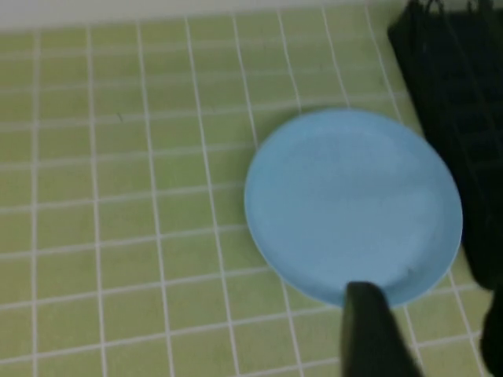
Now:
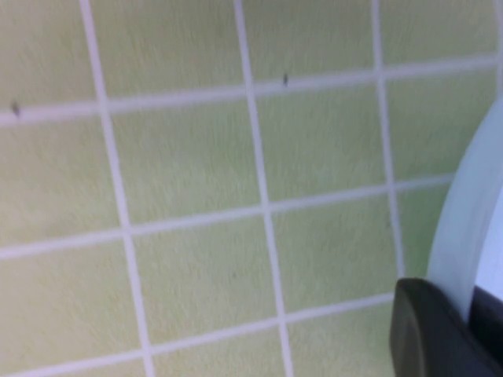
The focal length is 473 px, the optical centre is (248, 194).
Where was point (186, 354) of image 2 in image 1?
on the gripper
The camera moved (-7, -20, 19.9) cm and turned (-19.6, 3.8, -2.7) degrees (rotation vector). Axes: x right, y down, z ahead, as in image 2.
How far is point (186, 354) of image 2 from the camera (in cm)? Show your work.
Match in image 1: it moves with the camera, so can't triangulate
Estimated depth ≈ 8.1 cm
